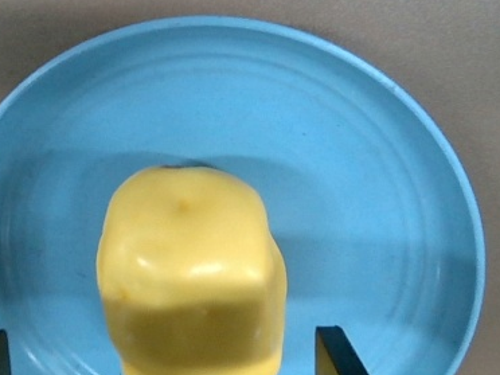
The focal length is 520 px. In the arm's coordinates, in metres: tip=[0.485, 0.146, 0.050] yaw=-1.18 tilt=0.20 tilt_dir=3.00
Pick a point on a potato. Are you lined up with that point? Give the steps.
Potato: pixel (191, 293)
Where the gripper would land: (166, 332)
Gap right in the image ≈ 0.008 m
Gap up in the image ≈ 0.014 m
Image right, in the arm's axes = (cos(yaw), sin(yaw)) = (cos(-1.18), sin(-1.18)) = (0.381, -0.925)
Image up, in the arm's axes = (-sin(yaw), cos(yaw)) = (0.925, 0.381)
Move = gap right × image right + gap up × image up = 0.008 × (0.381, -0.925) + 0.014 × (0.925, 0.381) = (0.016, -0.002) m
Target = tip + move = (0.485, 0.146) + (0.016, -0.002) = (0.501, 0.144) m
Distance to move = √(0.016² + (-0.002)²) = 0.016 m
Lined up (within 0.02 m)? 0.016 < 0.02, so yes
